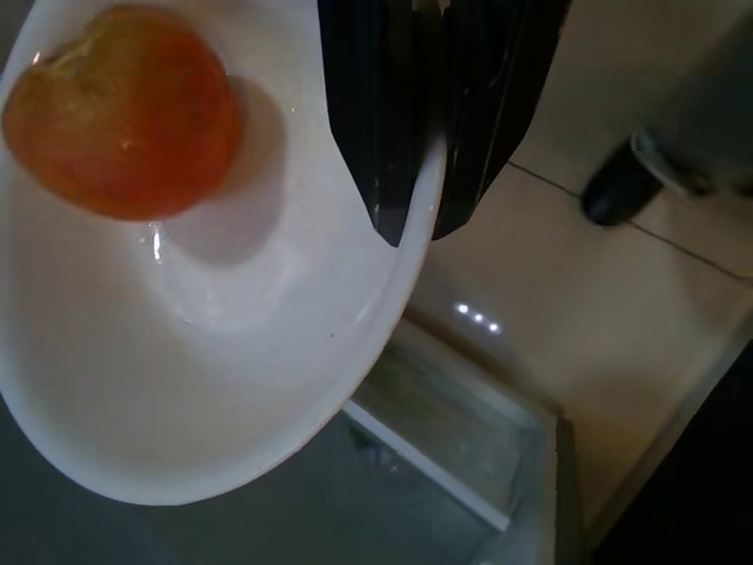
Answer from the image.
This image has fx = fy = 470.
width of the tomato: 2.2 inches
